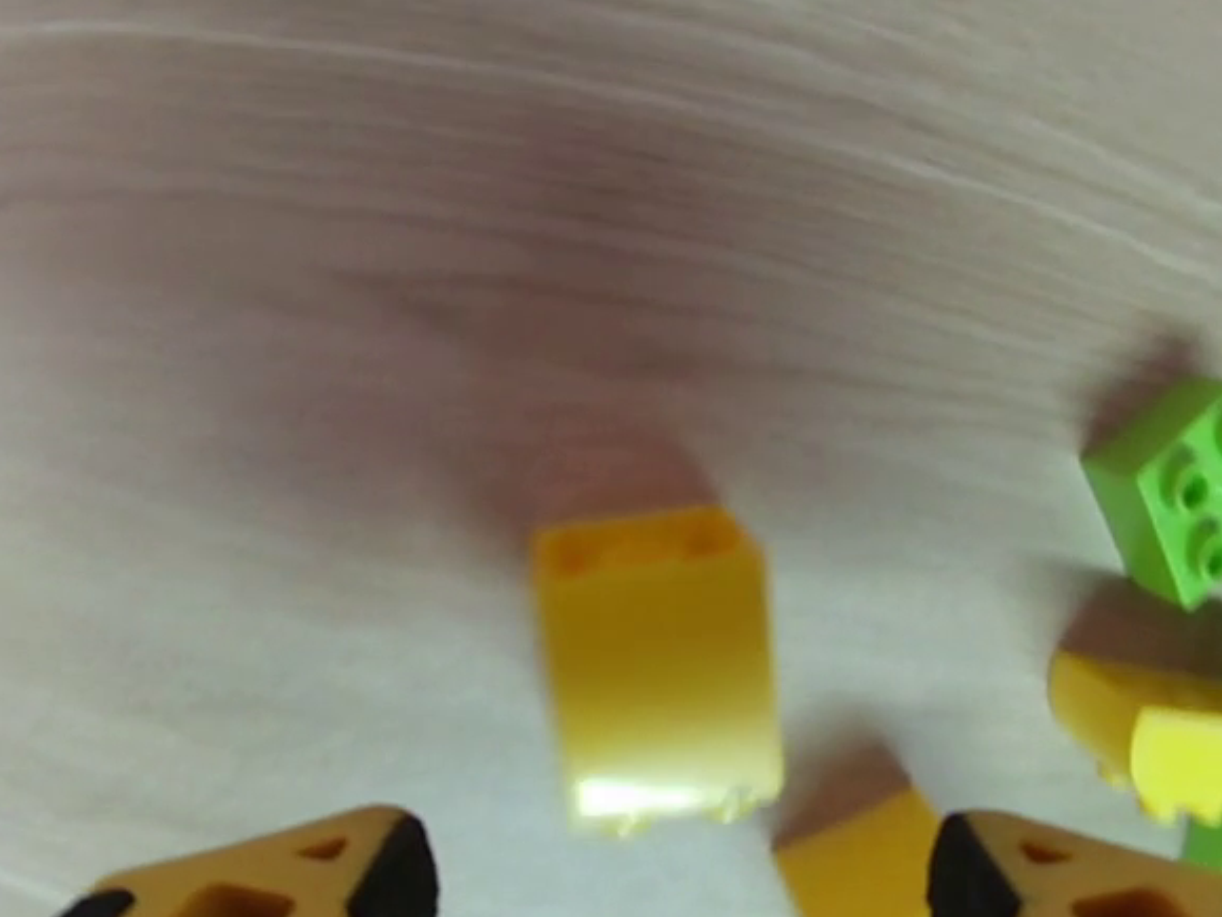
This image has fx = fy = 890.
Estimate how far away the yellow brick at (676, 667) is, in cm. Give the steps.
Actual span ≈ 3.0 cm
Edge pixels: (551, 684), (770, 656)
Span in the image = √((770 - 551)² + (684 - 656)²) = 221 px
Depth = focal length · actual span / span in the image = 890 · 3.0 / 221 = 12.1 cm
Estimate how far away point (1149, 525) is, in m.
0.142
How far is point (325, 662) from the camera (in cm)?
14.1
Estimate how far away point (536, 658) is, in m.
0.146
